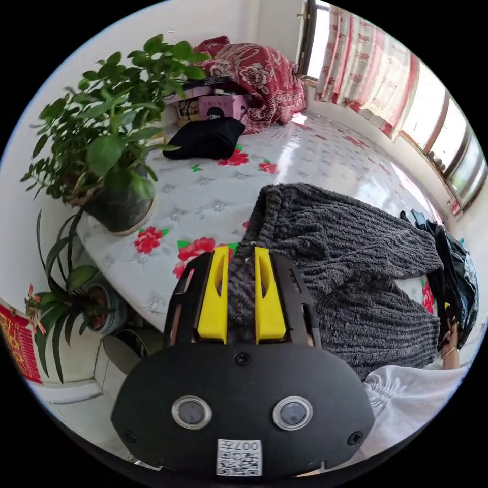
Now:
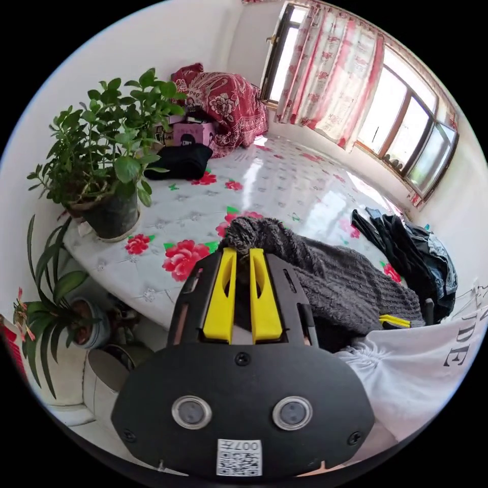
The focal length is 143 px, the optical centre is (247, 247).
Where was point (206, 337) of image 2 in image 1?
on the gripper
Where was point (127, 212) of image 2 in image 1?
[134, 203]
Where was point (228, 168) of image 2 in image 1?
[263, 146]
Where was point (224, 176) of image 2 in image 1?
[258, 156]
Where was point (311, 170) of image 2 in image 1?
[356, 156]
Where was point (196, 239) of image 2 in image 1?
[217, 238]
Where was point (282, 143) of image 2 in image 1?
[322, 123]
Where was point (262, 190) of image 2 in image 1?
[302, 175]
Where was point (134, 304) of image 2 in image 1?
[142, 313]
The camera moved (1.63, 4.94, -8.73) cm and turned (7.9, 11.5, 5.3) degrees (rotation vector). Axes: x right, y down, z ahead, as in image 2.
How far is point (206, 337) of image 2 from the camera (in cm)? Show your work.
Match in image 1: it moves with the camera, so can't triangulate
Estimated depth ≈ 6.0 cm
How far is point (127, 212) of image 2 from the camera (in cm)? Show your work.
Match in image 1: (134, 203)
Lens distortion: too large to triangulate
Estimated depth ≈ 27.7 cm
